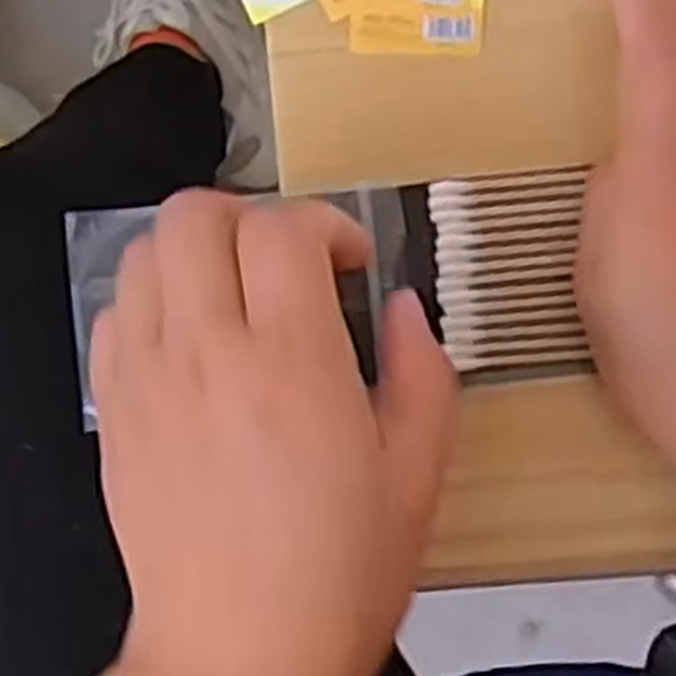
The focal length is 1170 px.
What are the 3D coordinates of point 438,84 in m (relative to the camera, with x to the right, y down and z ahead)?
(0.030, -0.076, 0.351)

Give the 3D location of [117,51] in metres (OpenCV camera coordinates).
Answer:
(-0.154, -0.200, 0.797)

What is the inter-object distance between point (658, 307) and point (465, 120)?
0.269 ft

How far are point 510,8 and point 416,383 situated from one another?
12.9cm

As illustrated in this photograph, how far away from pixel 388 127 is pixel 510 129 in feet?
0.12

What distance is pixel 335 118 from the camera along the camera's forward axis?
1.157ft

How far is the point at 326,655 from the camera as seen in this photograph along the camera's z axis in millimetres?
259

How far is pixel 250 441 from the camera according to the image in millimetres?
260

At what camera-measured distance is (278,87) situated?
1.160 ft

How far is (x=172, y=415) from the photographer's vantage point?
271 mm

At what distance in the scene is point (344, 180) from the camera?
13.81 inches

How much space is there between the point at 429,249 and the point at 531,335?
0.04 metres

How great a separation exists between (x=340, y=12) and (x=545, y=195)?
0.08 meters

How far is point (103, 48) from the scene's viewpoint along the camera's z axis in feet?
2.61

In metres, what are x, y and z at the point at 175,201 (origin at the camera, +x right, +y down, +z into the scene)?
(-0.041, -0.034, 0.288)

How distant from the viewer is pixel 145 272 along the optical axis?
288 millimetres

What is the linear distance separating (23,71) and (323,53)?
628 millimetres

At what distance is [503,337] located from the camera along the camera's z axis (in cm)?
34.5
